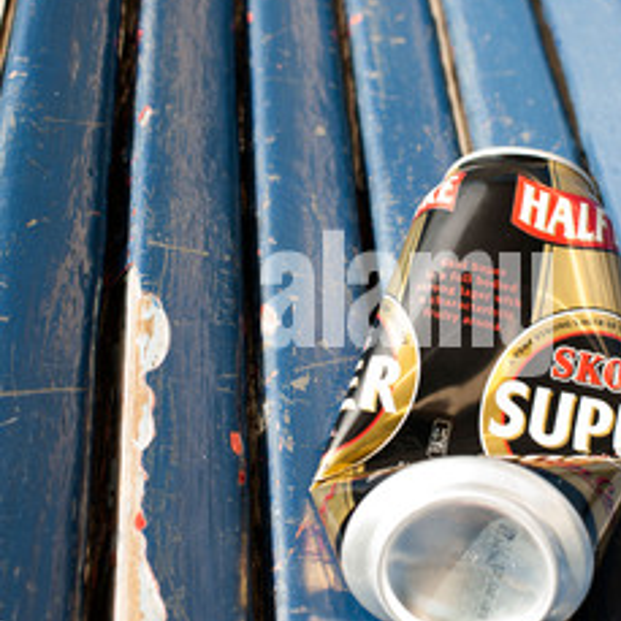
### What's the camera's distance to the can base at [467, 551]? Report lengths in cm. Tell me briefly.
It's about 29.7 cm away.

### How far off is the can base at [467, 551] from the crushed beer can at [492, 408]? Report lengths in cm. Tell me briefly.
3.7 cm

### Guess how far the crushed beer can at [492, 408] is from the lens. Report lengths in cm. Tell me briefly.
Close to 31.6 cm.

